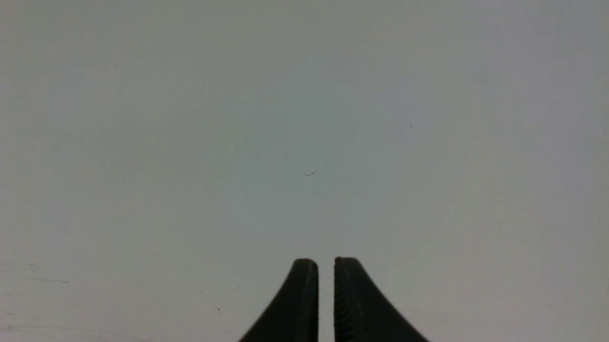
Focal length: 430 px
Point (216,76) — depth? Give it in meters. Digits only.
0.331

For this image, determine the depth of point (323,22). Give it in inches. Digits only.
12.9

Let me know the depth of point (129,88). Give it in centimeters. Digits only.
33.3

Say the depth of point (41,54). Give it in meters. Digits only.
0.333

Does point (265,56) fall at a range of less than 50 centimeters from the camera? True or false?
true

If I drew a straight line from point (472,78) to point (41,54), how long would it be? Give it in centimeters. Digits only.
32.9

